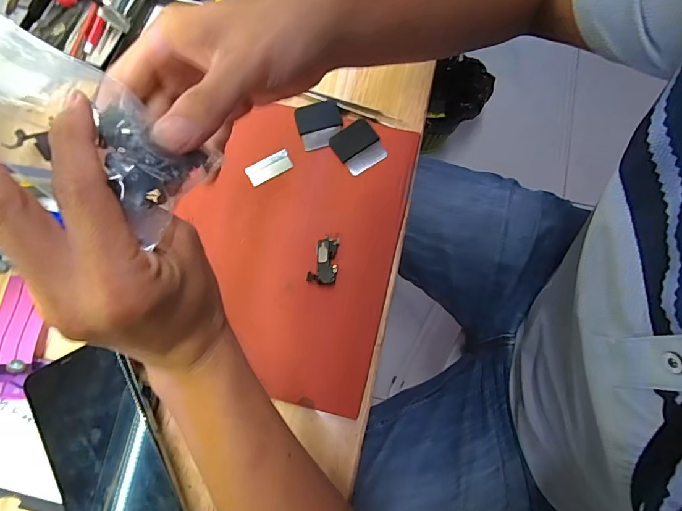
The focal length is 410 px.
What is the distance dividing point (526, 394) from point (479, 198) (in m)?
0.217

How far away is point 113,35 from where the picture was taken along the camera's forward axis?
37.9 cm

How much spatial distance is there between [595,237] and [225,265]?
0.277 metres

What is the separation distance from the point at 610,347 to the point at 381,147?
0.230m

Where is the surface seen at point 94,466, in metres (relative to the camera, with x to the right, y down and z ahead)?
(-0.178, 0.152, 0.284)

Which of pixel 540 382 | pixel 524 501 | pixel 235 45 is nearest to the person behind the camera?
pixel 235 45

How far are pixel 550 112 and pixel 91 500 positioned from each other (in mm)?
1203

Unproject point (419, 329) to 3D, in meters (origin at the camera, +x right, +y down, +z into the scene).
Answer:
(0.195, 0.186, 1.034)

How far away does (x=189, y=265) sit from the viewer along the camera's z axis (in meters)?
0.189

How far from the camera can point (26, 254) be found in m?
0.147

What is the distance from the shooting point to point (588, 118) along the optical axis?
42.12 inches

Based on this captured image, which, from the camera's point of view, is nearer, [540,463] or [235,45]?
[235,45]

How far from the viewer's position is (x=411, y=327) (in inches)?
40.81

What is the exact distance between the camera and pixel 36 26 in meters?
0.384

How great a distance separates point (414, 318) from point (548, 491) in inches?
25.22

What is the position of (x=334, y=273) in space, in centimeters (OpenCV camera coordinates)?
(-0.6, 1.4, 32.9)

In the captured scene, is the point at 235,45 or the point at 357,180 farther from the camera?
the point at 357,180

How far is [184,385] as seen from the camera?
0.215m

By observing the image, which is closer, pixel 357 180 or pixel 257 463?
pixel 257 463

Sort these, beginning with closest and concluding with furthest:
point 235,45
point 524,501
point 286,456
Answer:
point 235,45 < point 286,456 < point 524,501

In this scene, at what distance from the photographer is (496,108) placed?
3.609 feet

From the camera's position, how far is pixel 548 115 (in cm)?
108.7

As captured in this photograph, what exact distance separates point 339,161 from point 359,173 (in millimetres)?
20
